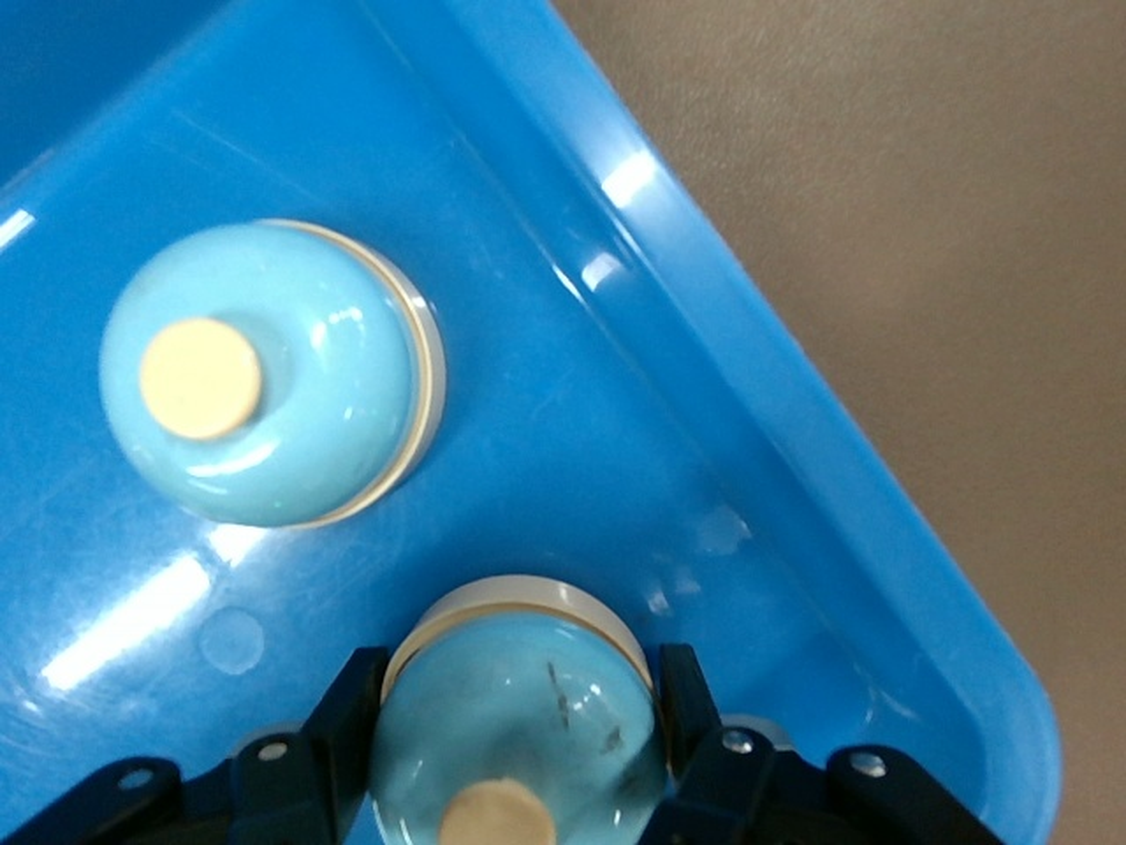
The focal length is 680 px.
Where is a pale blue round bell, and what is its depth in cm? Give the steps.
Position in the image: (525, 699)
Endpoints: (377, 728), (658, 728)
Apparent size = 658 - 377 = 281 px
True size ≈ 5.4 cm
Distance from the camera = focal length · true size / apparent size = 680 · 5.4 / 281 = 13.1 cm
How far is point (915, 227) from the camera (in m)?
0.15
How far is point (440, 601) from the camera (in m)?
0.15
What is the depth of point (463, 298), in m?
0.15
